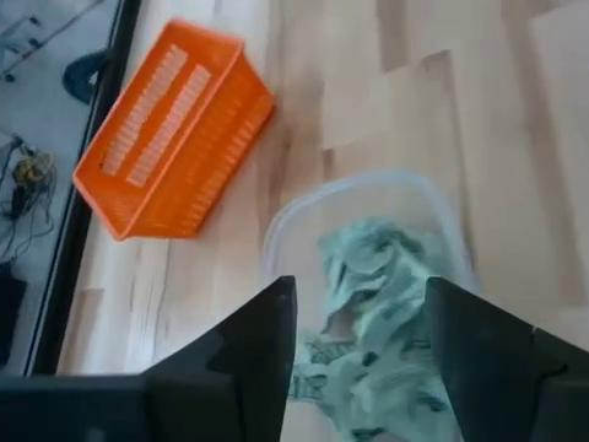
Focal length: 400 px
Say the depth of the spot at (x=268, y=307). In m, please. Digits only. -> 0.085
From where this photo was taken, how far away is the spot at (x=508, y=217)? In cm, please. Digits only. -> 18.0
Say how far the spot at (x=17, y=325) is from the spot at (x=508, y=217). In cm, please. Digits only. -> 297.4
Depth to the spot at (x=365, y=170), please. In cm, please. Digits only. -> 23.6
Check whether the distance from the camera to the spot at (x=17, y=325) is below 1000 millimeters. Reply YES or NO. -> NO
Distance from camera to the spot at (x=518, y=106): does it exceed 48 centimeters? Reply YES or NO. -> NO
